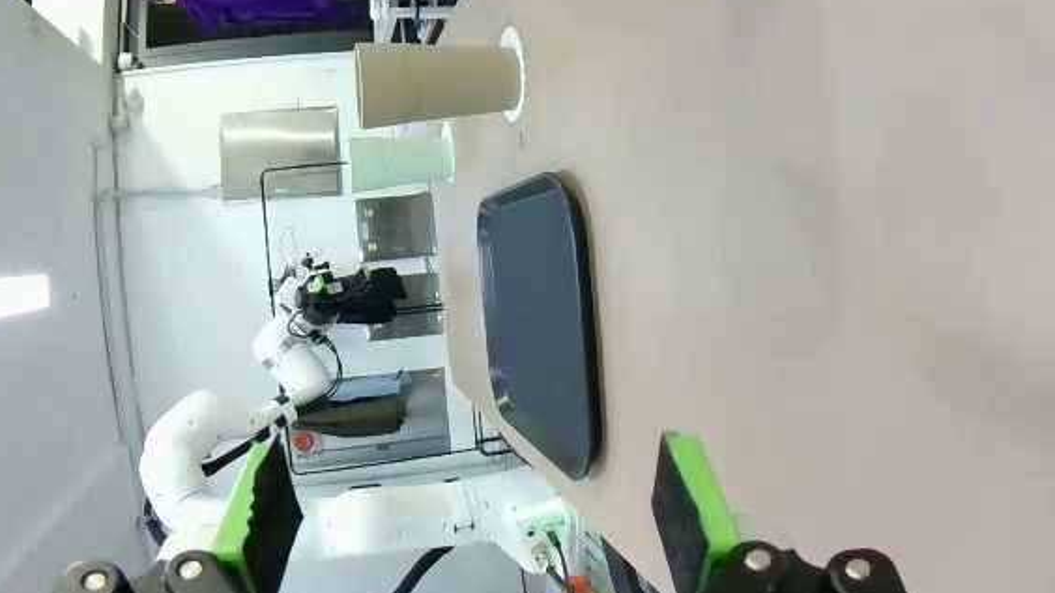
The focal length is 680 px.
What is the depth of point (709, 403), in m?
0.360
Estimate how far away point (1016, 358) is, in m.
0.162
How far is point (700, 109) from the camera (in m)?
0.341
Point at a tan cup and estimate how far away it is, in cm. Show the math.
Location: (408, 83)
Opposite edges: (438, 47), (438, 118)
Size in the image = 118 - 47 = 71 px
Real size ≈ 7.1 cm
Distance from the camera = focal length * real size / size in the image = 680 * 7.1 / 71 = 68.0 cm
